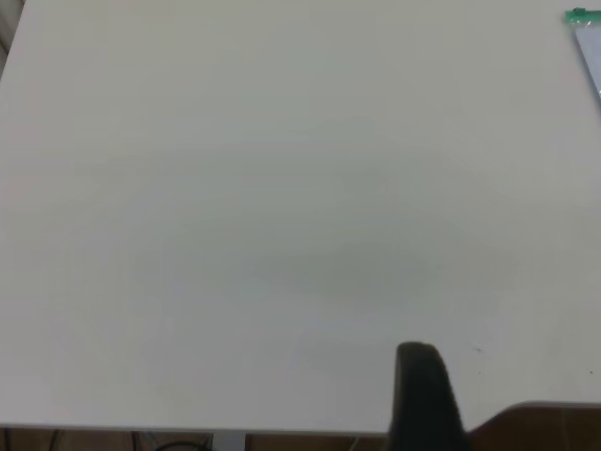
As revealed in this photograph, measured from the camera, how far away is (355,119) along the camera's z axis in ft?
1.858

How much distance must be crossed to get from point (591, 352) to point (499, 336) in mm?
65

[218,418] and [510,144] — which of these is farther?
[510,144]

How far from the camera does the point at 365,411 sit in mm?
98

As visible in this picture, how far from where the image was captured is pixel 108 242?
0.524 meters

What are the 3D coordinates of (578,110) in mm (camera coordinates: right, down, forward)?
(241, -100, 557)

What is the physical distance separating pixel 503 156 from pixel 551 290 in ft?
0.403

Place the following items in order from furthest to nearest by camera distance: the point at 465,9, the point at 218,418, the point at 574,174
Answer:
the point at 465,9 → the point at 574,174 → the point at 218,418

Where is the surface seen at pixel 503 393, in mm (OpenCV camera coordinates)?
(144, 121, 454)

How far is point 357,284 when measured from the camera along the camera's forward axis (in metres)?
0.498

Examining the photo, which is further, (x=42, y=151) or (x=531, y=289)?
(x=42, y=151)

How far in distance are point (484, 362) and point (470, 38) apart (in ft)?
1.005

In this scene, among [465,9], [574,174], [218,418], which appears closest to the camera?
[218,418]

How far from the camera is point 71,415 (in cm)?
46.2

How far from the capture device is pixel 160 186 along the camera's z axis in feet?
1.788

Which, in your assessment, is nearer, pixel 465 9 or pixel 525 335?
pixel 525 335

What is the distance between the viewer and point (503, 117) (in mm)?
559

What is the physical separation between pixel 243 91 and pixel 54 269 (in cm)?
22.3

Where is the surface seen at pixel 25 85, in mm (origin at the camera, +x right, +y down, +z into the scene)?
(-250, -128, 600)

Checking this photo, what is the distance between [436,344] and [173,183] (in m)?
0.253

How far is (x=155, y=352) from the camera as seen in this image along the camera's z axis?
1.578 ft

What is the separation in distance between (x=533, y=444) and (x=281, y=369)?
0.878 metres

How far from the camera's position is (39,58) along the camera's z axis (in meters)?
0.614
